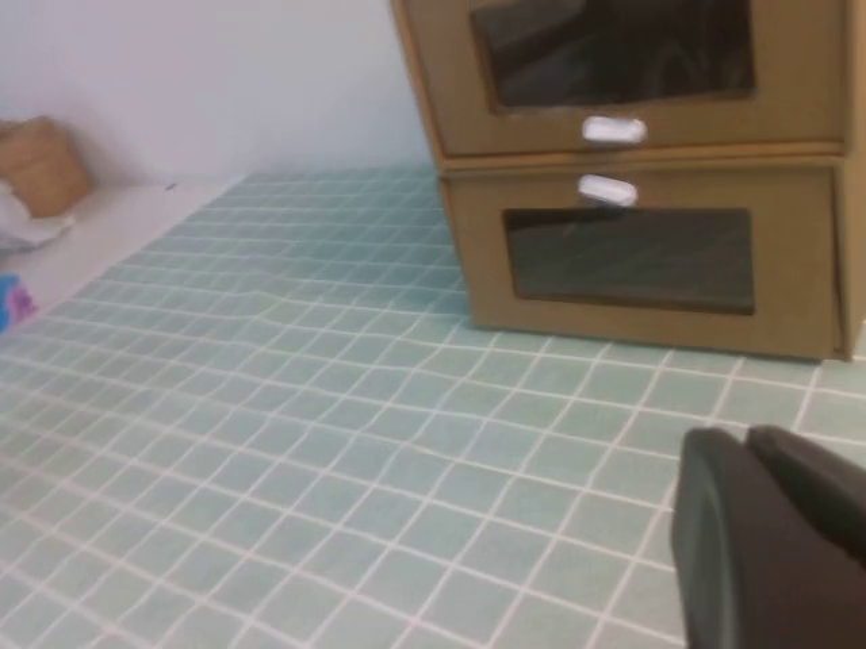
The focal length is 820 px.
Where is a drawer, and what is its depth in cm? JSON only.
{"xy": [720, 257], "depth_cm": 52.6}
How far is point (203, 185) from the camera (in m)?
1.283
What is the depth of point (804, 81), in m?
0.434
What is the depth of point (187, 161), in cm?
129.5
